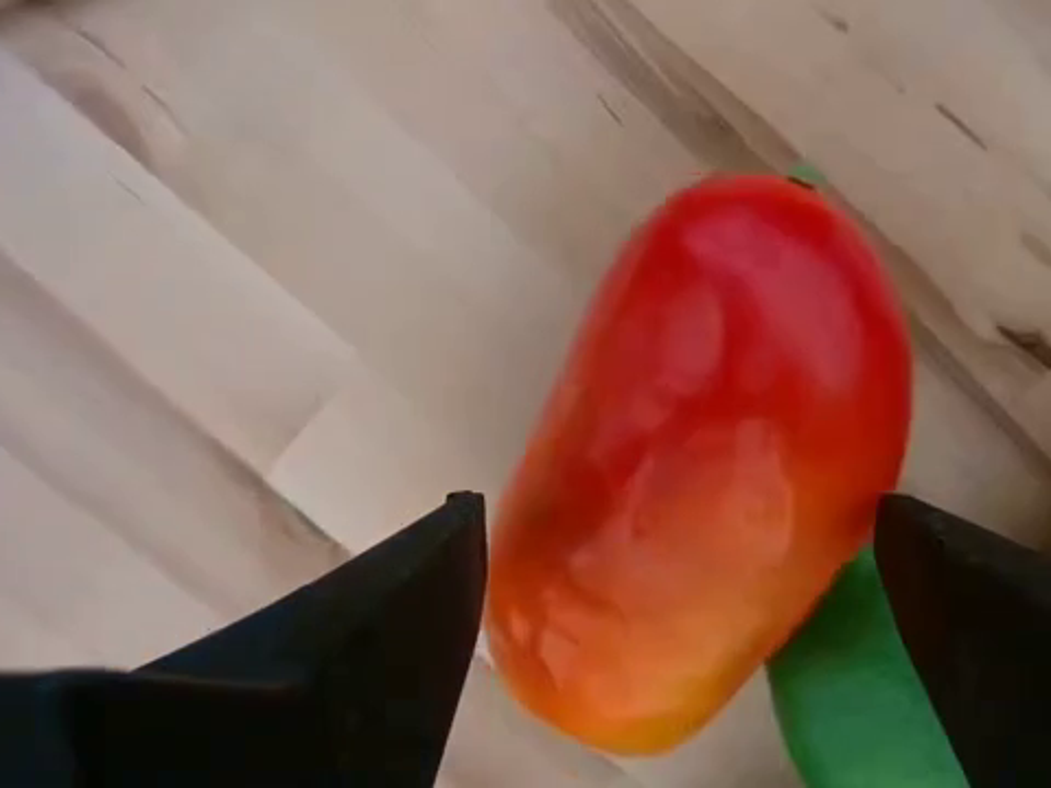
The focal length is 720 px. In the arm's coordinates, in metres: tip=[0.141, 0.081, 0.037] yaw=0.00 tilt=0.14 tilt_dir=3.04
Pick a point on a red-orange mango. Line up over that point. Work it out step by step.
Red-orange mango: pixel (695, 458)
Spot straight below the gripper: (696, 517)
Offset right in the picture ≈ -0.001 m
Offset up in the picture ≈ 0.012 m
Picture right, in the arm's axes = (cos(yaw), sin(yaw)) = (cos(0.00), sin(0.00)) = (1.000, 0.000)
Picture up, in the arm's axes = (-sin(yaw), cos(yaw)) = (0.000, 1.000)
Move = offset right * picture right + offset up * picture up = -0.001 * (1.000, 0.000) + 0.012 * (0.000, 1.000) = (-0.001, 0.012) m
New position = tip + move = (0.141, 0.081) + (-0.001, 0.012) = (0.140, 0.093) m
Distance to move = sqrt((-0.001)^2 + 0.012^2) = 0.012 m
Lined up already (within 0.02 m)? 0.012 < 0.02, so yes
